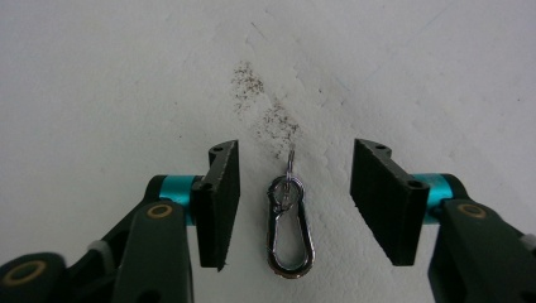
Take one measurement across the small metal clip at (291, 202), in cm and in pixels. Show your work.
Physical span: about 6.3 cm
Edge pixels: (291, 145), (291, 278)
Apparent span = 278 - 145 = 133 px
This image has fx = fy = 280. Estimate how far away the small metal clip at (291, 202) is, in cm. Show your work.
Distance = focal length * physical span / apparent span = 280 * 6.3 / 133 = 13.3 cm
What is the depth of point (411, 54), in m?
0.146
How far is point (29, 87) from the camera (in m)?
0.148
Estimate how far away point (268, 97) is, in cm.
14.4
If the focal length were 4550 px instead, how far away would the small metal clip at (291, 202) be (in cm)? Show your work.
Distance = focal length * physical span / apparent span = 4550 * 6.3 / 133 = 215.5 cm
